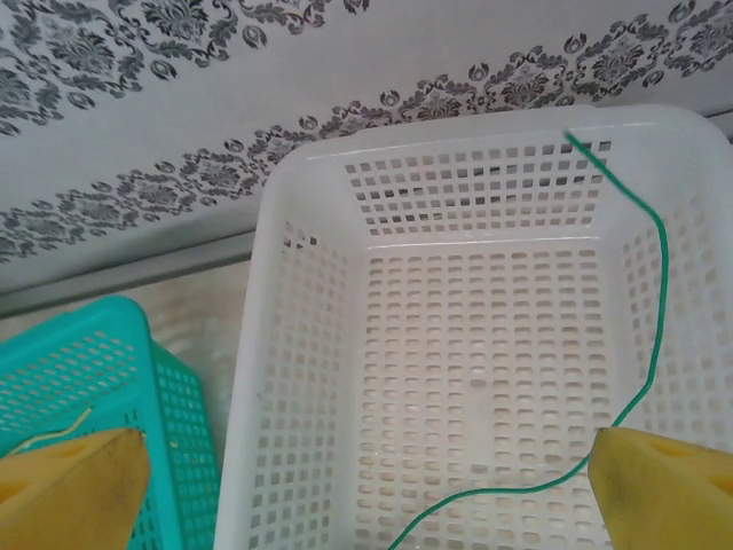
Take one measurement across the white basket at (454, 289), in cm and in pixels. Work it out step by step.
True size ≈ 23.9 cm
Edge pixels: (474, 117), (474, 486)
Apparent size = 486 - 117 = 369 px
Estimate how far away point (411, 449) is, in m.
0.321
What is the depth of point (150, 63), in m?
0.254
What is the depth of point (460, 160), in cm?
28.7
